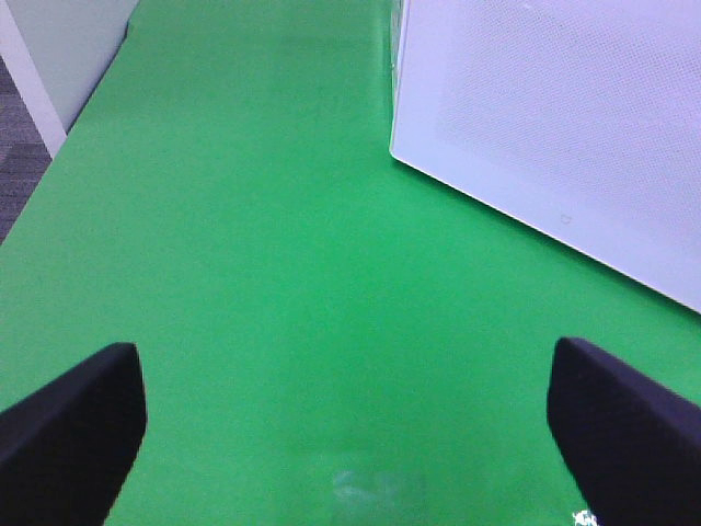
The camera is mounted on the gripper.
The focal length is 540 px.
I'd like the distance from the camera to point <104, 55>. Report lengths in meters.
around 0.70 m
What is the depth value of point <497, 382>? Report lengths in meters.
around 0.39 m
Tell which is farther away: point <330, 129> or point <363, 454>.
point <330, 129>
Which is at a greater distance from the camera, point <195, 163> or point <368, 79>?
point <368, 79>
